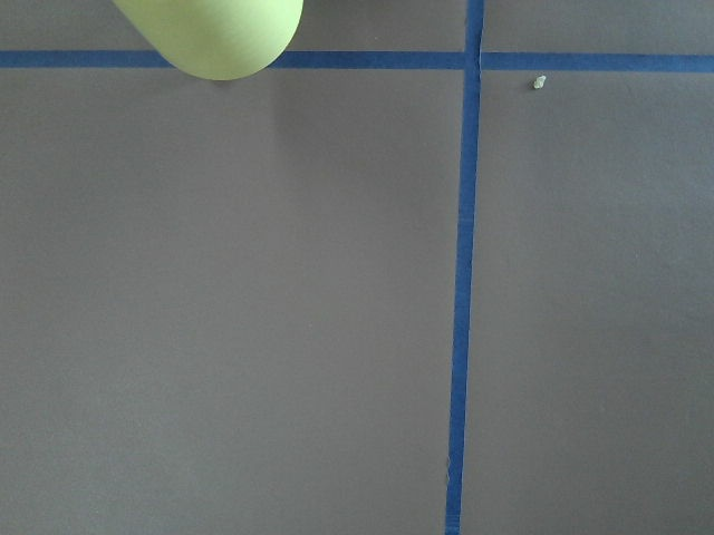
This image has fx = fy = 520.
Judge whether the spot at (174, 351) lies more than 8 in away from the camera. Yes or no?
yes
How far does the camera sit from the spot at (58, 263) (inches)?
13.0
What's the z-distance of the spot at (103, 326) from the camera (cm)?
33.6
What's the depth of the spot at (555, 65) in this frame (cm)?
30.3
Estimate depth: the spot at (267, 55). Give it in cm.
22.4
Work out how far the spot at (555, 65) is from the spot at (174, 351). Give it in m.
0.293
